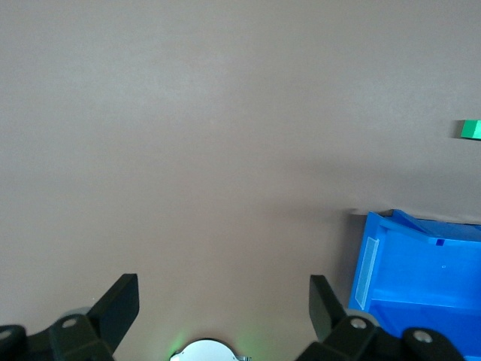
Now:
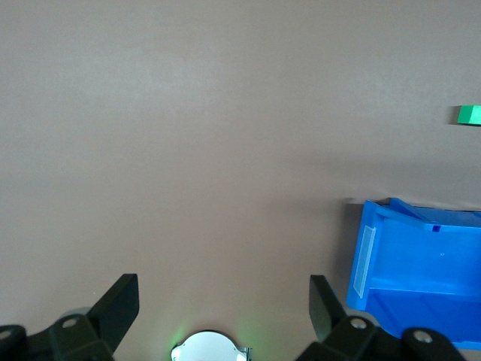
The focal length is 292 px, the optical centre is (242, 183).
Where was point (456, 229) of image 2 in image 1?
[460, 243]
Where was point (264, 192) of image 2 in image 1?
[268, 201]
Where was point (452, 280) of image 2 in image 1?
[453, 293]
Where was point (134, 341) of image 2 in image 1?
[132, 348]
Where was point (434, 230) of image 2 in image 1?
[438, 244]
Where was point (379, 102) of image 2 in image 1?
[384, 115]
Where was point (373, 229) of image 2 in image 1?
[376, 240]
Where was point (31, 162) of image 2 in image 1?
[34, 165]
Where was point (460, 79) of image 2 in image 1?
[464, 94]
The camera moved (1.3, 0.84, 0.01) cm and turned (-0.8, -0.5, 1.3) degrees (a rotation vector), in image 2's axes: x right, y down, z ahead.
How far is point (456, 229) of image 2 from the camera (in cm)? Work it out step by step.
Same point in image 1: (460, 243)
Lens distortion: small
Without the rotation = (460, 243) rotated by (0.8, 0.5, -1.3) degrees = (465, 234)
Shift in x = 465 - 456 = 9 px, too small to triangulate
Depth by eye ≈ 48.1 cm
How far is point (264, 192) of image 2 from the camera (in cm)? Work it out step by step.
Same point in image 1: (268, 201)
Lens distortion: small
Without the rotation = (268, 201) rotated by (0.8, 0.5, -1.3) degrees = (271, 196)
Shift in x = 271 - 264 = 7 px, too small to triangulate
Depth by eye ≈ 61.1 cm
